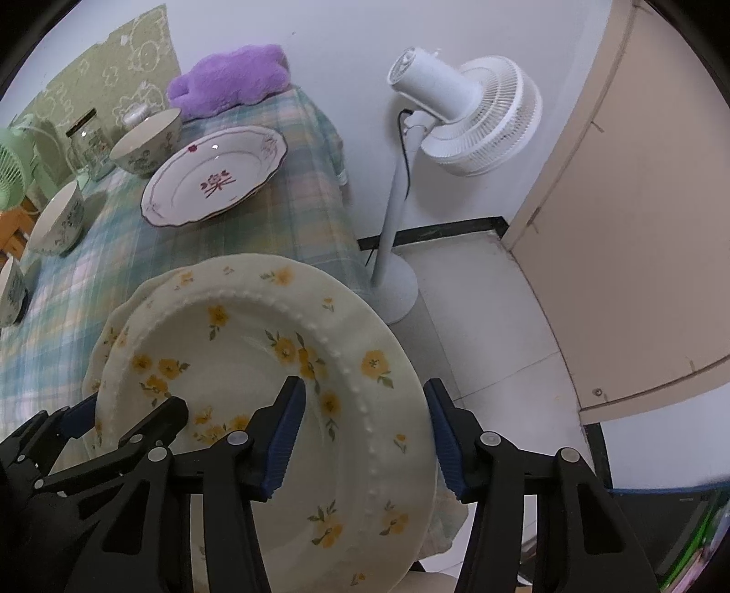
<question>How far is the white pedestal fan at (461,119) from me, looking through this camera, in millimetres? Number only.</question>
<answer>393</answer>
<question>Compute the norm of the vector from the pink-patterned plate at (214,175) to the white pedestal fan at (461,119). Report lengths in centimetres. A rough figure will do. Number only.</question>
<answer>42</answer>
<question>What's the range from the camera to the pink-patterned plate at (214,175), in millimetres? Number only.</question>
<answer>269</answer>
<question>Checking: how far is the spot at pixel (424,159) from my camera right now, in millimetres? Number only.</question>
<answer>722</answer>
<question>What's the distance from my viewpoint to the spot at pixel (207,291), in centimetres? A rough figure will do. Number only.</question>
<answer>13</answer>
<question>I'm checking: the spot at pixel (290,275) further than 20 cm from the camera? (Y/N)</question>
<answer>N.</answer>
